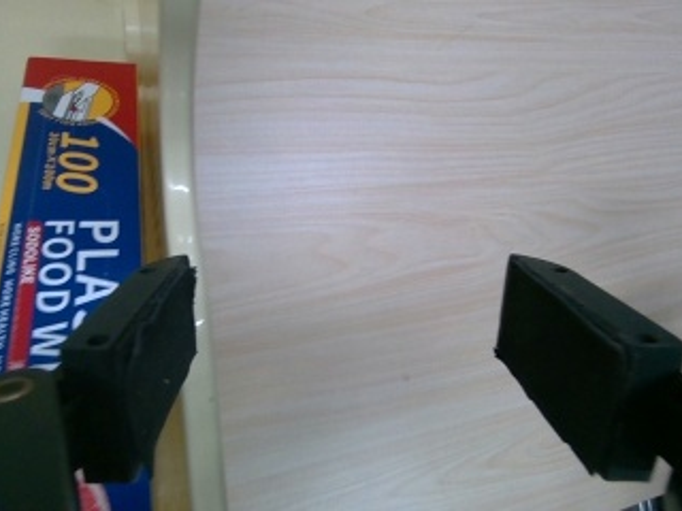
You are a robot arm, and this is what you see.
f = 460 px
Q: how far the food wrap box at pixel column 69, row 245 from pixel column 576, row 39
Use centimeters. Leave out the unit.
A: 44.1
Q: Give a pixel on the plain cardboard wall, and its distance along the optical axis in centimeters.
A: not visible
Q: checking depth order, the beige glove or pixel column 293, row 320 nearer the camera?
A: not in frame
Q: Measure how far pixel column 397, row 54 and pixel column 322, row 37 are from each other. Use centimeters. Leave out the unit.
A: 5.9
